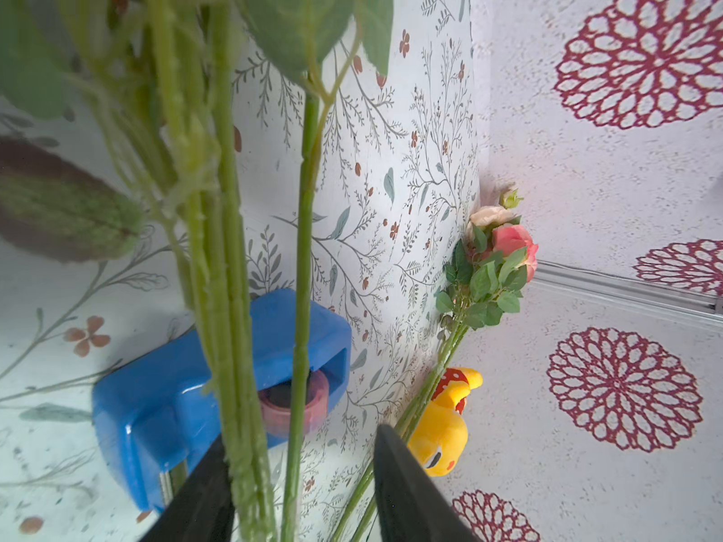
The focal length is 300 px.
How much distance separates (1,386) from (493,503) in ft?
2.534

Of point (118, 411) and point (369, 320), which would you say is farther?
point (369, 320)

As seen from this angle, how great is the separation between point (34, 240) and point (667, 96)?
558mm

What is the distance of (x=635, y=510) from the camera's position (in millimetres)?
588

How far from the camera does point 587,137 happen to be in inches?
18.27

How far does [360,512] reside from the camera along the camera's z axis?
38.4 cm

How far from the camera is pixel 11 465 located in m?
0.081

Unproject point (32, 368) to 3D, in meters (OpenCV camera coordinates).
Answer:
(-0.104, 0.029, 0.081)

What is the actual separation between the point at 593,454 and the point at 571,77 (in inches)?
23.59

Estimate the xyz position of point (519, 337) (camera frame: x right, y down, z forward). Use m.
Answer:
(0.345, 0.138, 0.742)

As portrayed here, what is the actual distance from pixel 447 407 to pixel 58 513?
0.477 m

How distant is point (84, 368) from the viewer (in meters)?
0.094

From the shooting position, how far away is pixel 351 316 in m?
0.267

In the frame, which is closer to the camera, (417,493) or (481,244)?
(417,493)

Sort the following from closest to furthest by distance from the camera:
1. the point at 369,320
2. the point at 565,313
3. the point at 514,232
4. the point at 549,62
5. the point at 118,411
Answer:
the point at 118,411 < the point at 369,320 < the point at 549,62 < the point at 514,232 < the point at 565,313

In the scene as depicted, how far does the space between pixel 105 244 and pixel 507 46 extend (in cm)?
46.6

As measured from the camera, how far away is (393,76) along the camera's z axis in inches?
9.04

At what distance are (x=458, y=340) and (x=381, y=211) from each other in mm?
296

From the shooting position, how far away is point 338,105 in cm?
18.1

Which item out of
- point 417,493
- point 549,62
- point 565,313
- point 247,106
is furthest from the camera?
point 565,313

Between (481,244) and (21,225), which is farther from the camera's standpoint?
(481,244)

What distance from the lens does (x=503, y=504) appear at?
2.079 feet

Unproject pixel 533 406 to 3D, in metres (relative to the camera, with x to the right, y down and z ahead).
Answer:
(0.344, 0.260, 0.683)
